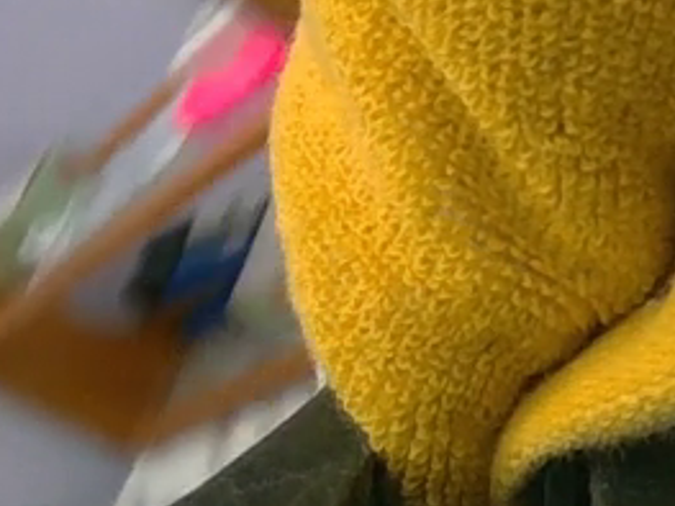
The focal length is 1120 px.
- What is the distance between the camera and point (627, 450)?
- About 9.0cm.
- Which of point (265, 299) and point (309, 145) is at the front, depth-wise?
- Point (309, 145) is closer to the camera.
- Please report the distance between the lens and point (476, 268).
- Estimated at 8.7cm.
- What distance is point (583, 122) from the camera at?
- About 8.2cm.
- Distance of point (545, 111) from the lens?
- I'd say 8.2cm.
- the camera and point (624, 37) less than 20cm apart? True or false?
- true
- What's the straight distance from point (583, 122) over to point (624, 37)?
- approx 0.7cm
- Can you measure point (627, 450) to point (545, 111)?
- Roughly 2.9cm.
